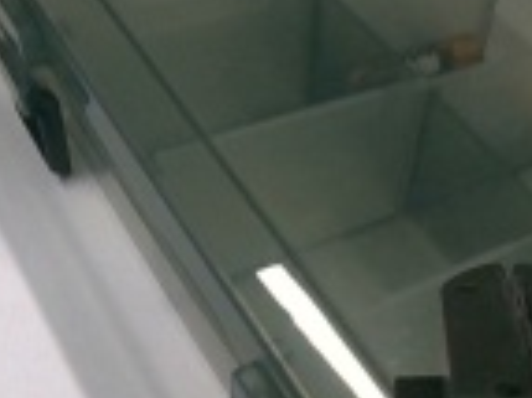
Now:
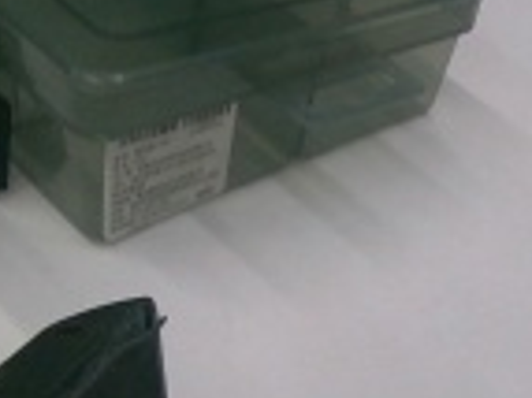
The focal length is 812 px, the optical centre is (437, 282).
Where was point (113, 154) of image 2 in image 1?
out of view
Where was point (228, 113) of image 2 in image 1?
out of view
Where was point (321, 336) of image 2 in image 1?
out of view
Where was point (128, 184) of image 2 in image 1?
out of view
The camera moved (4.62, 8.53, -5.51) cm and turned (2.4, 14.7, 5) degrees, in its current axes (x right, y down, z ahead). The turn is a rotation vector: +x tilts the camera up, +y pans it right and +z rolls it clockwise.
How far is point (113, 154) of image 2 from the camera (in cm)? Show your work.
In image 1: out of view, so can't triangulate
Depth ≈ 16.9 cm
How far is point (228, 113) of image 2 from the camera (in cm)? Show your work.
In image 1: out of view, so can't triangulate
Depth ≈ 18.9 cm
